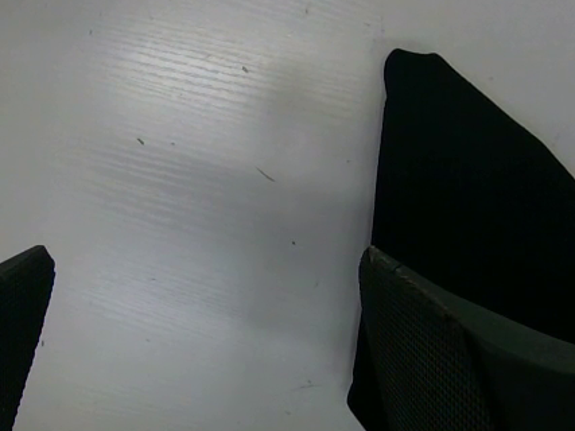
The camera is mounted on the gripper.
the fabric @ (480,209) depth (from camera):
28.0cm.
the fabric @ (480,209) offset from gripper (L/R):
Right by 14.2cm.
